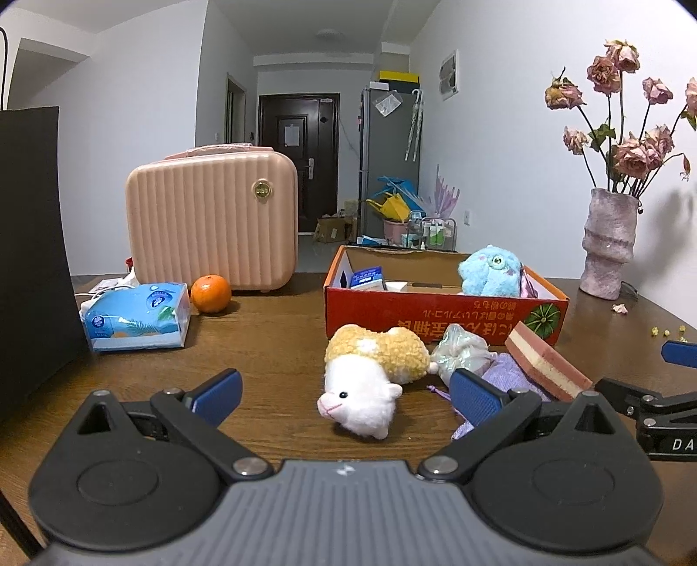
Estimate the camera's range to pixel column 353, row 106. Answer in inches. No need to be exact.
166 inches

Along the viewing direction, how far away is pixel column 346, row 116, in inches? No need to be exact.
168 inches

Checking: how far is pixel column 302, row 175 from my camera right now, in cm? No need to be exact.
457 centimeters

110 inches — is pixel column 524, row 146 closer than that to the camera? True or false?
True

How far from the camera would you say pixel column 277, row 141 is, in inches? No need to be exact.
171 inches

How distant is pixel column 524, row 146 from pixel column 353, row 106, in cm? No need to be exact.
372 centimeters

